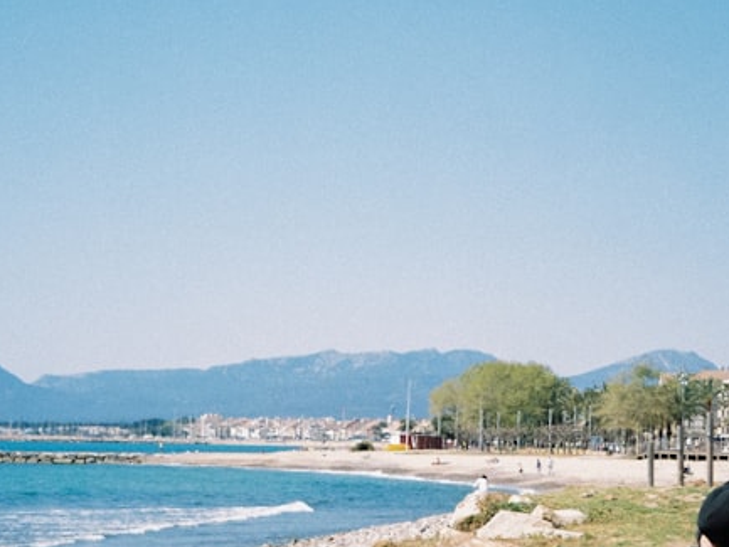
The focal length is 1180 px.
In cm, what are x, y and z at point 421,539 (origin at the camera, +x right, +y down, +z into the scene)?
(75, 346, 1509)

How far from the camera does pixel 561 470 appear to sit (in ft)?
249

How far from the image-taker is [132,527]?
139 ft

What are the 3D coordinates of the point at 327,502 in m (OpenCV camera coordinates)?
(-1.87, 11.77, 59.97)

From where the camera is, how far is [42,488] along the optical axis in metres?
75.8

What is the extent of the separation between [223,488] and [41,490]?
37.5 feet

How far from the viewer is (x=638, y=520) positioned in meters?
19.1

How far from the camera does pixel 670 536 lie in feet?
53.4

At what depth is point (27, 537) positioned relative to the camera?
3838 cm

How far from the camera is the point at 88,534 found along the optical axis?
39317mm

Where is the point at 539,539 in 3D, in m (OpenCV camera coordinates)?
(2.33, 3.54, 15.32)

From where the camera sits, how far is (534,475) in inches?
2852

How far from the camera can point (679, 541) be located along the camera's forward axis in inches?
614
